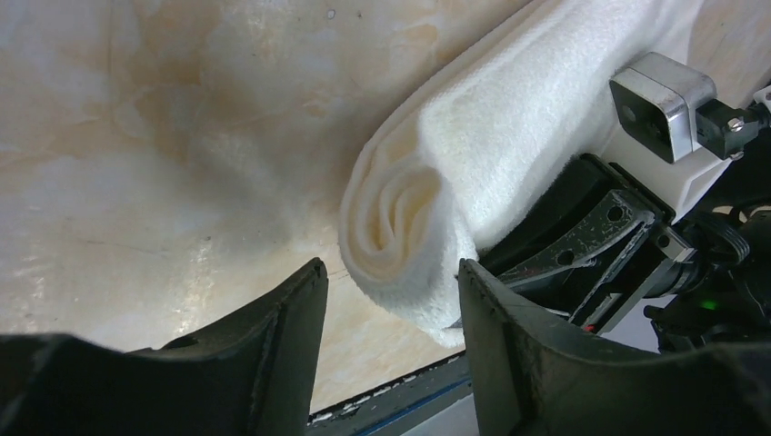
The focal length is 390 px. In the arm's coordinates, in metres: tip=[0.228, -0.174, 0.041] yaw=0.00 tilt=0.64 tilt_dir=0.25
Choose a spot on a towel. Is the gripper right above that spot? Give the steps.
Towel: pixel (464, 156)
Where the gripper would land: (386, 263)
Gap right in the image ~ 0.050 m
Gap up in the image ~ 0.022 m
Image right, in the arm's axes = (cos(yaw), sin(yaw)) = (cos(0.00), sin(0.00)) = (1.000, 0.000)
Image up, in the arm's axes = (-sin(yaw), cos(yaw)) = (0.000, 1.000)
Move = gap right * image right + gap up * image up = 0.050 * (1.000, 0.000) + 0.022 * (0.000, 1.000) = (0.050, 0.022) m
New position = tip + move = (0.228, -0.174) + (0.050, 0.022) = (0.278, -0.152) m
Length of the move = sqrt(0.050**2 + 0.022**2) = 0.055 m
Lined up (within 0.02 m)? 0.055 >= 0.02, so no
